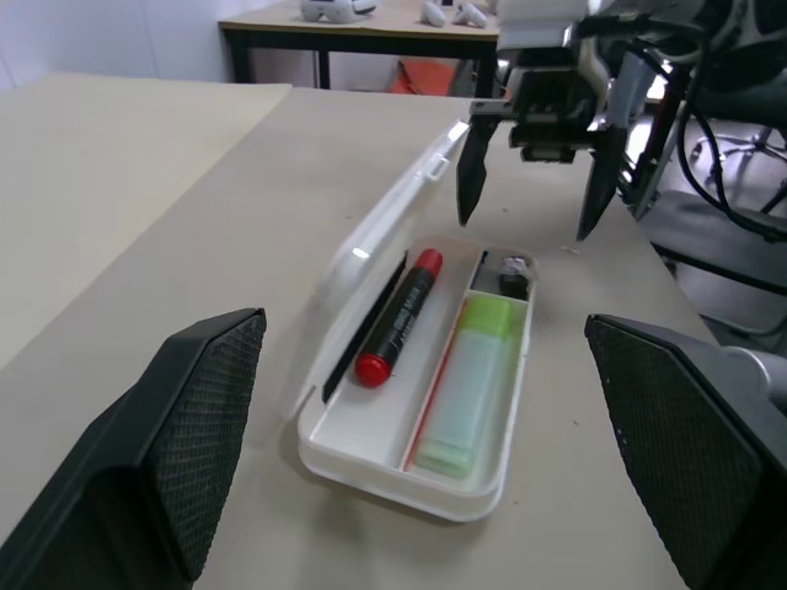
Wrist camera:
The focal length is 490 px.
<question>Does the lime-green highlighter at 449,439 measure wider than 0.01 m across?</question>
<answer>yep</answer>
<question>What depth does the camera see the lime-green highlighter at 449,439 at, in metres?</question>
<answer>0.207 m, roughly.</answer>
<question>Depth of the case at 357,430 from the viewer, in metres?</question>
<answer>It's 0.212 m away.</answer>
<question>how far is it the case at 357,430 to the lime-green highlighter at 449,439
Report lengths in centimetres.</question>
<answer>Close to 4.0 cm.</answer>
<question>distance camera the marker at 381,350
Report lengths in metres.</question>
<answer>0.241 m or so.</answer>
